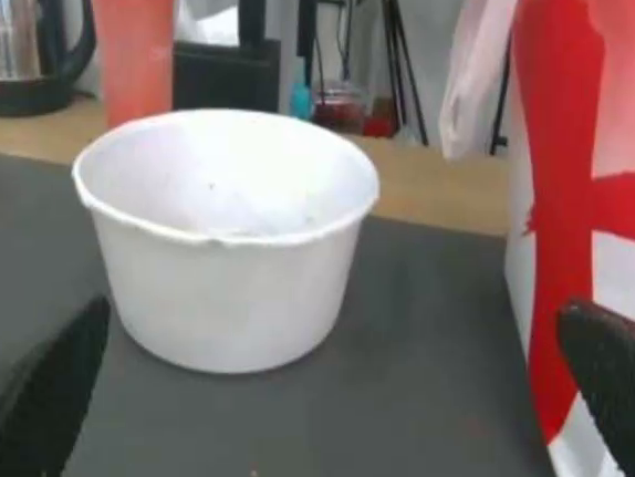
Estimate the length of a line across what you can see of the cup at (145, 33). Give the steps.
Actual size ≈ 7.1 cm
Edges: (97, 41), (172, 29)
Apparent size = √((172 − 97)² + (41 − 29)²) = 76 px
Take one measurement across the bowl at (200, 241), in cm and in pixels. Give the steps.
Actual size ≈ 17.8 cm
Edges: (99, 241), (356, 241)
Apparent size = 356 − 99 = 257 px
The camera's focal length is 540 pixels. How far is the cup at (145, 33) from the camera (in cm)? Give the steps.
Depth = focal length × actual size / apparent size = 540 × 7.1 / 76 = 50.4 cm
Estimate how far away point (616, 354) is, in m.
0.102
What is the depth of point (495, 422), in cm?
36.8
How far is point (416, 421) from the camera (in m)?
0.364
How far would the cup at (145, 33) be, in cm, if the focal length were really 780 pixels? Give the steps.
Depth = focal length × actual size / apparent size = 780 × 7.1 / 76 = 72.9 cm
